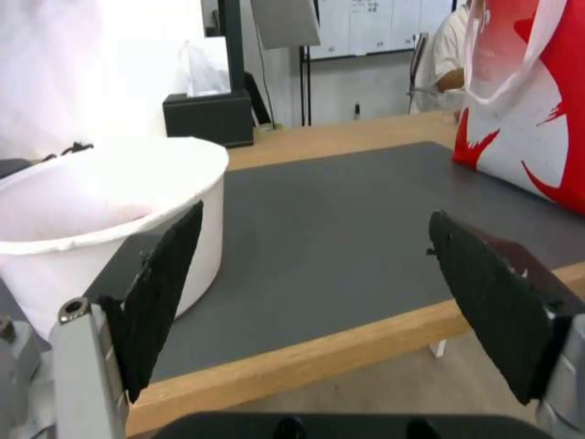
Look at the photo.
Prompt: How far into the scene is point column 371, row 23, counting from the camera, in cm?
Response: 305.2 centimetres

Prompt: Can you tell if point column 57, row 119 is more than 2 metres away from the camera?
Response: no

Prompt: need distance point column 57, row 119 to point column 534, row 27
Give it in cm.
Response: 96.0 centimetres

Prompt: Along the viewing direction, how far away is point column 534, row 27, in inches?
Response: 13.2 inches

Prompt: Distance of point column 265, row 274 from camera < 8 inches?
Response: no

